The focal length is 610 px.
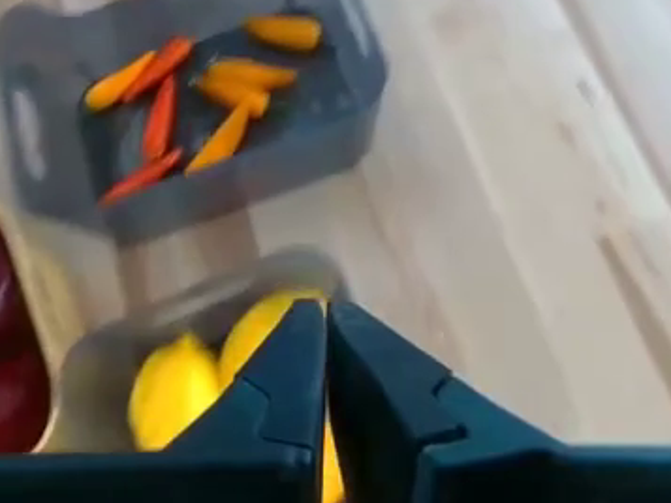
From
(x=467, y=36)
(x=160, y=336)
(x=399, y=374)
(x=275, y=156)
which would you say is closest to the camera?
(x=399, y=374)

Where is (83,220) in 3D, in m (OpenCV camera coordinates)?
(-0.132, -0.016, 0.308)

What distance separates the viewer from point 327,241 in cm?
36.0

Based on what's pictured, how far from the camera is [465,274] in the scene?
13.74 inches

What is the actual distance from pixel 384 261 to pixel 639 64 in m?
0.191

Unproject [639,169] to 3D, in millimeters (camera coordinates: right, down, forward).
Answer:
(168, -46, 356)

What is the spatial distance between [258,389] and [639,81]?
1.209ft

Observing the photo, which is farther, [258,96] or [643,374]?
[258,96]

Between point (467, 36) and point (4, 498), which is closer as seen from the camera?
point (4, 498)

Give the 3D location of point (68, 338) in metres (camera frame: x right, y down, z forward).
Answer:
(-0.138, 0.045, 0.305)

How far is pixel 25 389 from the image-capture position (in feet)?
0.976

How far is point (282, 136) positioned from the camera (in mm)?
376

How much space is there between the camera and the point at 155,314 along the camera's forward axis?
0.353 meters

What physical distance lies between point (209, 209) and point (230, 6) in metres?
0.137

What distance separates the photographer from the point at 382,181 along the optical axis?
36.6 cm

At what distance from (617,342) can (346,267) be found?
5.75 inches

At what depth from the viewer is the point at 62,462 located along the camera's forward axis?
35 mm

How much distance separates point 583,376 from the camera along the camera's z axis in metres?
0.331

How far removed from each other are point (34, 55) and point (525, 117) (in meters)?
0.292

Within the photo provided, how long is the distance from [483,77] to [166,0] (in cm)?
19.9

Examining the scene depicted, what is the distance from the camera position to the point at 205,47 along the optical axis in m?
0.395

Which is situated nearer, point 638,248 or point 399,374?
point 399,374

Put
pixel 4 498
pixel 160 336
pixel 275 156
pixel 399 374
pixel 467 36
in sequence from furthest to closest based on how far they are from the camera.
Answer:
pixel 467 36, pixel 160 336, pixel 275 156, pixel 399 374, pixel 4 498
